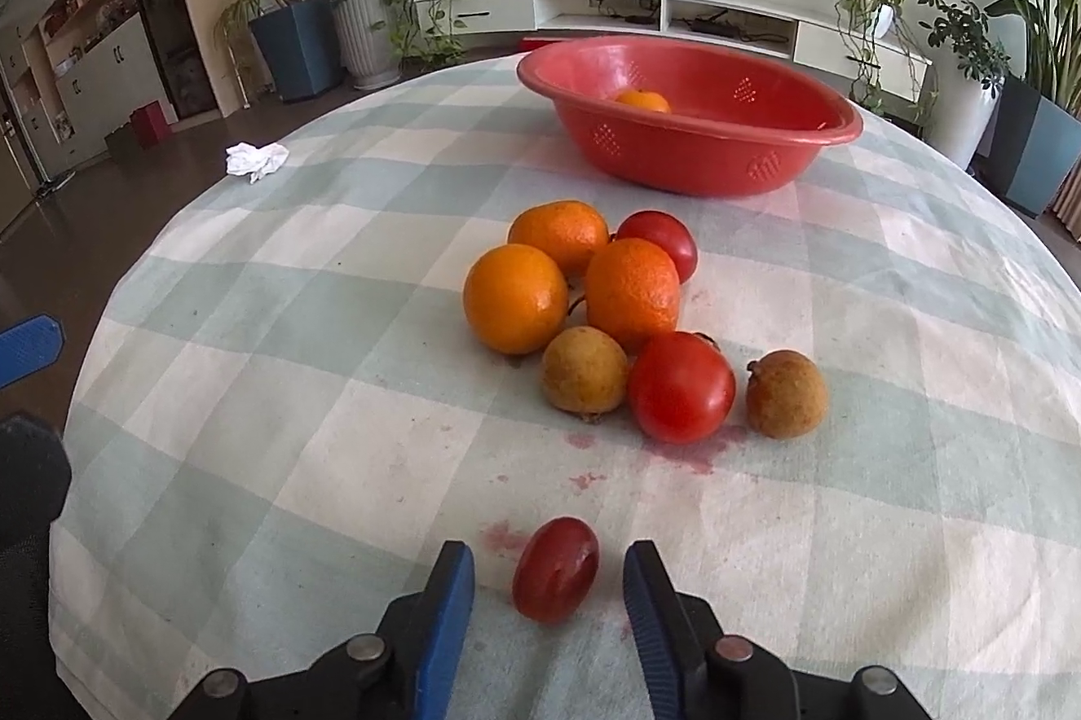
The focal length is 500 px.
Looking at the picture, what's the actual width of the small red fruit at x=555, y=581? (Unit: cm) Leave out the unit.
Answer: 1.9
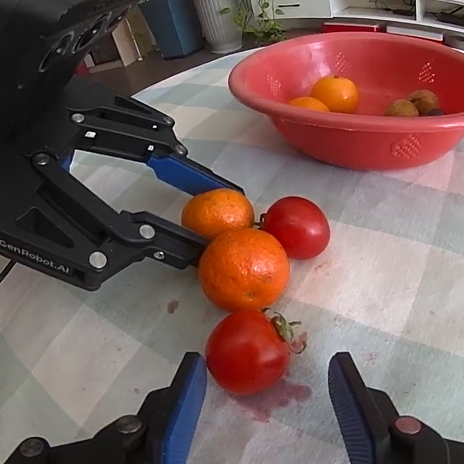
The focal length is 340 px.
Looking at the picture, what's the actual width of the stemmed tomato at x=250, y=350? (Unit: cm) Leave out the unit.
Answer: 3.1
